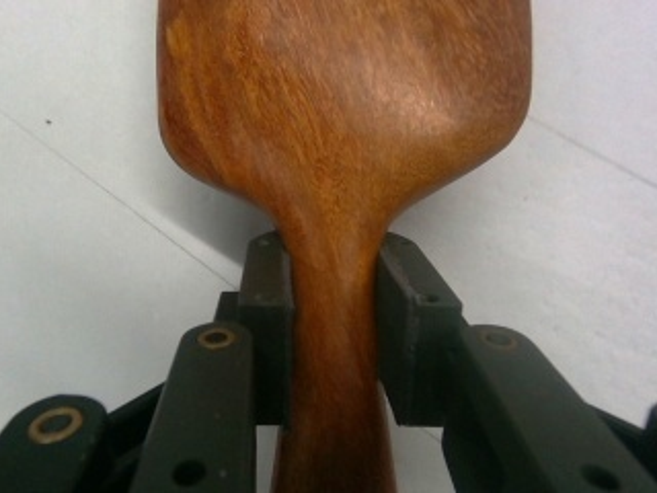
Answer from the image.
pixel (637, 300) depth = 12.9 centimeters
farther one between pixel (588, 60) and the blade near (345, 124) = Pixel (588, 60)
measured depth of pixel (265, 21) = 7.8 centimeters
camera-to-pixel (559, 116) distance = 14.0 centimeters
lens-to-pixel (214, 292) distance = 13.1 centimeters
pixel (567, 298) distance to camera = 13.0 centimeters
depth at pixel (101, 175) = 13.9 centimeters
